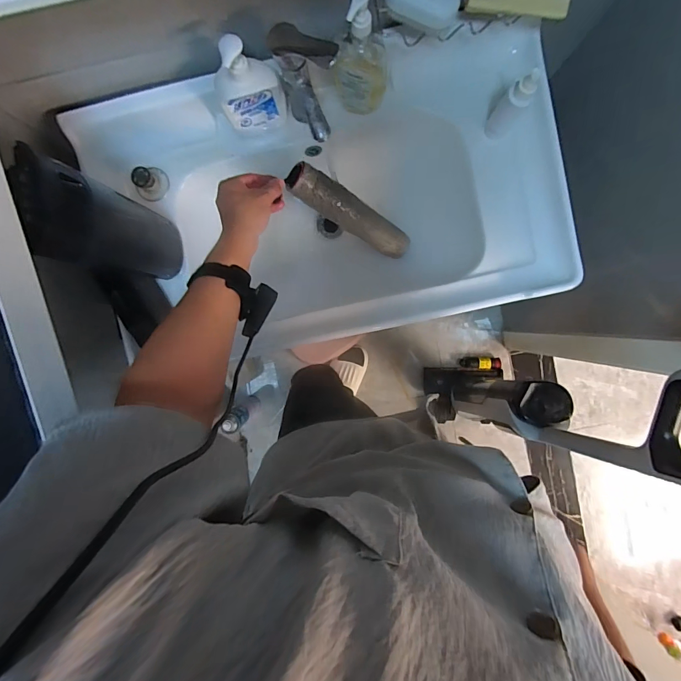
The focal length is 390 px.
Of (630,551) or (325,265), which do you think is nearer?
(325,265)

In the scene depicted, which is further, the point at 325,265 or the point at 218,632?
the point at 325,265

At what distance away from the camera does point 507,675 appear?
18.3 centimetres

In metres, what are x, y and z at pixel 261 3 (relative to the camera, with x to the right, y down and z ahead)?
(-0.109, -0.468, 0.545)

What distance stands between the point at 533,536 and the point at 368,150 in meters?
0.684

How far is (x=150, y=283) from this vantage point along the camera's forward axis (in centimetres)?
69.3

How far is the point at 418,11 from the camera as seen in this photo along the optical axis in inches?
20.82

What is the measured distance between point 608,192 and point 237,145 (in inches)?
31.67

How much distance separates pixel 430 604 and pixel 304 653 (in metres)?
0.081

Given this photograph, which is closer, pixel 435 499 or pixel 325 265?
pixel 435 499

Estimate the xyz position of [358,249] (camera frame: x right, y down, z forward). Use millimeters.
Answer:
(38, -191, 822)

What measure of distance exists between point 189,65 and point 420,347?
107.9cm

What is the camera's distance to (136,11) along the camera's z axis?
501 millimetres

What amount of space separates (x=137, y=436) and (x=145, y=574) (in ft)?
0.522

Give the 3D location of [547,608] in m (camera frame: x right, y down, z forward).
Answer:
(0.129, 0.167, 0.244)

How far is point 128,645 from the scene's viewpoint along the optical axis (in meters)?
0.130

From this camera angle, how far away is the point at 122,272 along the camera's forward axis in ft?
2.088

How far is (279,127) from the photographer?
697 millimetres

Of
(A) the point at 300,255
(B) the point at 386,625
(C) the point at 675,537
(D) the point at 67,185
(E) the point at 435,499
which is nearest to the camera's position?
(B) the point at 386,625

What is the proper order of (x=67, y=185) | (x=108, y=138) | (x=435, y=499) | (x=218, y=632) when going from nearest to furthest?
(x=218, y=632)
(x=435, y=499)
(x=67, y=185)
(x=108, y=138)

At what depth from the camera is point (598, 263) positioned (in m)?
0.987

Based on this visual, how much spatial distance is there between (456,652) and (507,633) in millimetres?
47

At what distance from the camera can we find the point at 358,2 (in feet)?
1.557
